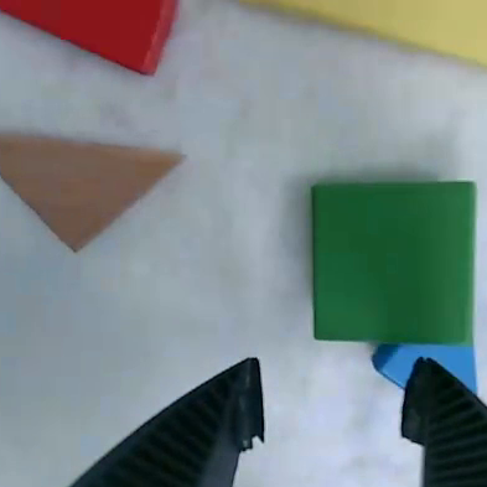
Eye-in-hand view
Question: If a person has spotted the yellow triangle at (414,30), is looking leftward in the picture the right advice for finding the tan triangle at (67,180)?
Answer: yes

Question: If the yellow triangle at (414,30) is handed over to where the tan triangle at (67,180) sits, which way does it travel in the image, left or right?
Answer: left

Question: Viewed in portrait after a clockwise quarter-turn, does the green square lie toward the bottom or top?
Answer: bottom

Question: Which is safer from a crop that removes the top part of the photo, the green square or the red triangle at (93,25)?
Answer: the green square

Question: Would sliding the red triangle at (93,25) leftward in the image start closing the horizontal gap to the green square?
Answer: no

